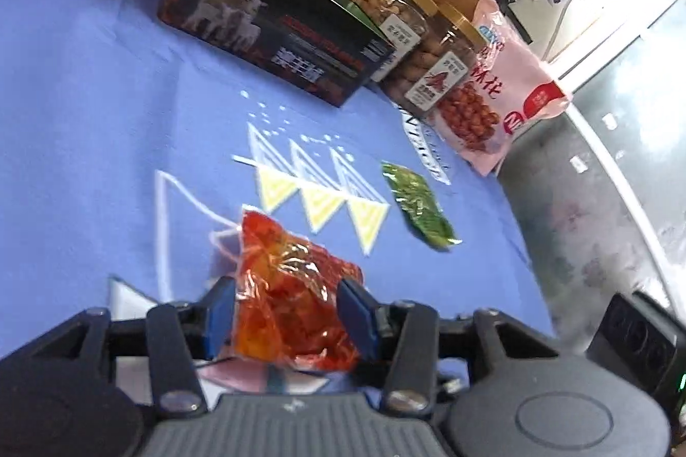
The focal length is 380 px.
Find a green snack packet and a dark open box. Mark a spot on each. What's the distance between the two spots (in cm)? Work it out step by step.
Green snack packet: at (420, 207), depth ≈ 33.4 cm
Dark open box: at (279, 24), depth ≈ 28.2 cm
Offset across the image ≈ 19.3 cm
Depth offset = 33.4 - 28.2 = 5.2 cm
Distance = sqrt(offset across the image^2 + depth offset^2) = sqrt(19.3^2 + 5.2^2) = 20.0 cm
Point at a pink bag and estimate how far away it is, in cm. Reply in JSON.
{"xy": [505, 86], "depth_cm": 52.0}
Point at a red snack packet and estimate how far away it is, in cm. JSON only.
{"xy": [289, 297], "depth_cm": 15.1}
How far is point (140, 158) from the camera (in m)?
0.166
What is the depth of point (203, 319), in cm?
9.9
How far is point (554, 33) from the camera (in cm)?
59.1
